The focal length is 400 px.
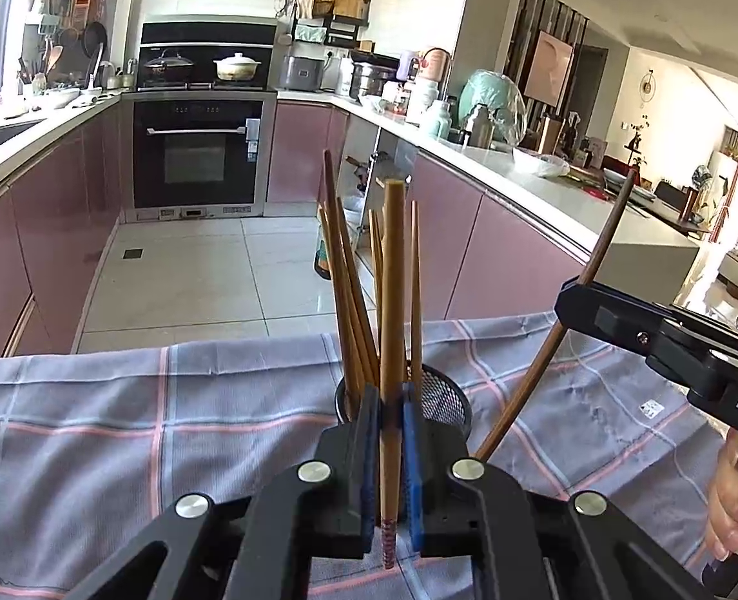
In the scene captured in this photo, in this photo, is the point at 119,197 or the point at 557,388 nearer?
the point at 557,388

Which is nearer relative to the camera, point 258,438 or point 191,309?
point 258,438

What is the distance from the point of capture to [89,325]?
1326mm

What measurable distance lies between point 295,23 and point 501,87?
5.174 ft

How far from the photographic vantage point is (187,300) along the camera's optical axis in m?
1.594

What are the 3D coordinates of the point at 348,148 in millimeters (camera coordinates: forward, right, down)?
(2024, -116, -812)

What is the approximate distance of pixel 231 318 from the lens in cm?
155.8

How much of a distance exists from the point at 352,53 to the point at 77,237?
65.52 inches

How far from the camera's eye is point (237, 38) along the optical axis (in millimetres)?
2007

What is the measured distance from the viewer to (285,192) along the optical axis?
235.6cm

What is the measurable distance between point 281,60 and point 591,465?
2696 millimetres

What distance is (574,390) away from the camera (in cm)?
41.6

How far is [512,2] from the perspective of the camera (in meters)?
1.487

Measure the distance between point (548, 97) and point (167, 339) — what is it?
3730mm

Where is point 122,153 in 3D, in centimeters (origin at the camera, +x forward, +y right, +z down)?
(178.9, -138.7, -80.5)

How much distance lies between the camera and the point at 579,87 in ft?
11.172

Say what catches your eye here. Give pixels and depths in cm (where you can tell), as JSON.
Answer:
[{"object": "light chopstick", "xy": [392, 287]}, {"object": "checked cloth", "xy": [62, 443], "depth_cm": 23.8}]

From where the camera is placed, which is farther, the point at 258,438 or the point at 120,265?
the point at 120,265
